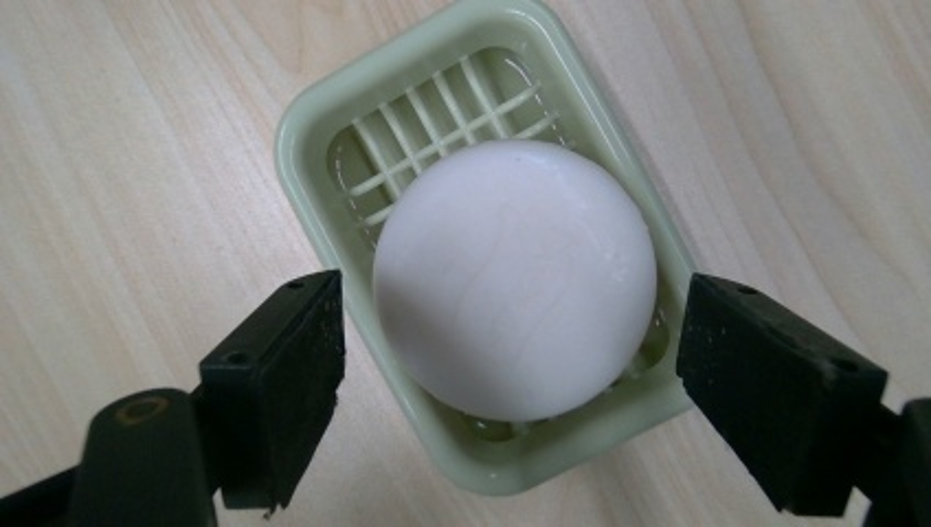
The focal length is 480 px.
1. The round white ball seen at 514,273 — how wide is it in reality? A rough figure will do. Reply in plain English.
Around 6 centimeters across.
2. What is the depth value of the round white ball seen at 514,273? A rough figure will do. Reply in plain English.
It's about 10 centimeters away.
